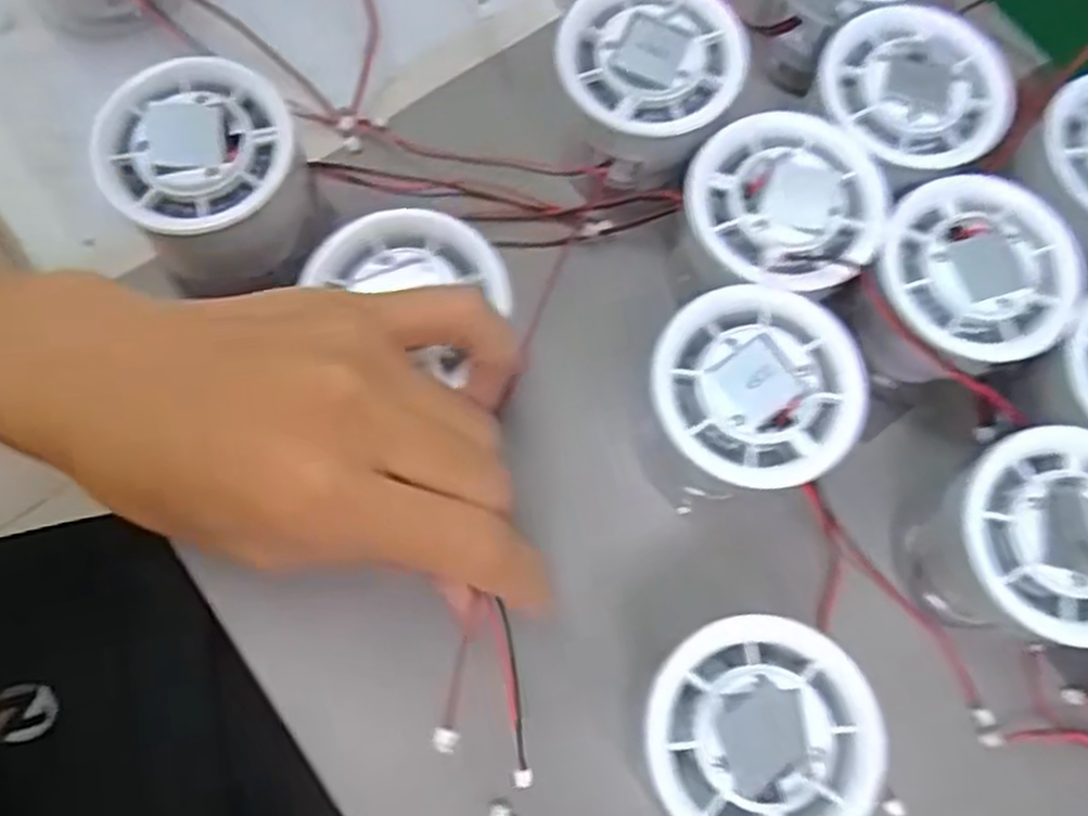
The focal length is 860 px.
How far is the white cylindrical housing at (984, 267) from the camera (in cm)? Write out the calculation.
Edge pixels: (863, 280), (1087, 280)
Actual size: about 7.1 cm
Size in pixels = 1087 - 863 = 224 px
Depth = focal length * actual size / size in pixels = 860 * 7.1 / 224 = 27.3 cm
